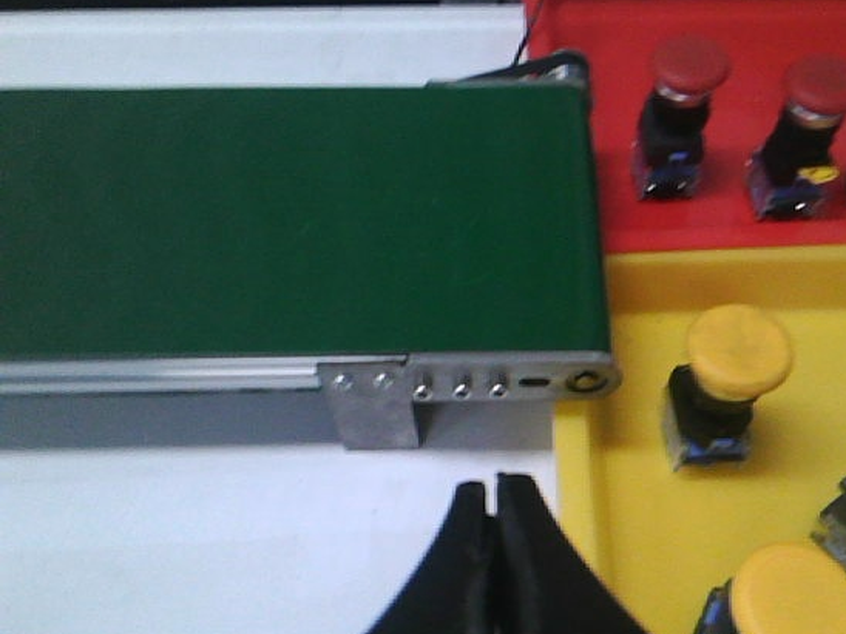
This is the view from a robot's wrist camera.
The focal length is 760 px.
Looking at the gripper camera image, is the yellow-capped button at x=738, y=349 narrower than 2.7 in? Yes.
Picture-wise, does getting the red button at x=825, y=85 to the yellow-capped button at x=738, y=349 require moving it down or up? Down.
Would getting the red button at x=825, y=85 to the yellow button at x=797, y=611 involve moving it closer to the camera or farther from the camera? Closer.
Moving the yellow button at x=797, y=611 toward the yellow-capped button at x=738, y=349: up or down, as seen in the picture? Up.
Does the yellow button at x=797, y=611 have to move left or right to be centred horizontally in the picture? Left.
